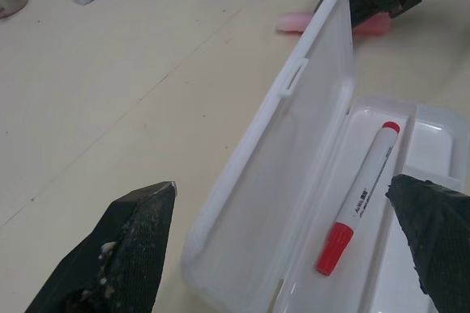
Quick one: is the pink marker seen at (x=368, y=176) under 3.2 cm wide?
Yep.
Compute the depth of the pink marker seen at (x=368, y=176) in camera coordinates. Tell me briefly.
About 22.2 cm.
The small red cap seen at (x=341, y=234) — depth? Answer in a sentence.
The depth is 19.8 cm.
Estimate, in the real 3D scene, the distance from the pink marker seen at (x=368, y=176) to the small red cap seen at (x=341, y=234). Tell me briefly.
roughly 4.9 cm
